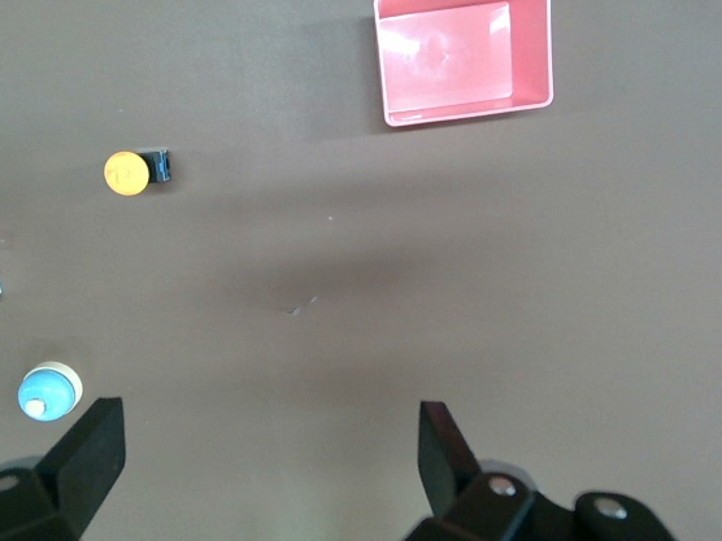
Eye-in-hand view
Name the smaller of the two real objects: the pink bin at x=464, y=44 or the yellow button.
the yellow button
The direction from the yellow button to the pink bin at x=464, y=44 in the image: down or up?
up
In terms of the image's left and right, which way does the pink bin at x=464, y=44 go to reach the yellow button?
left
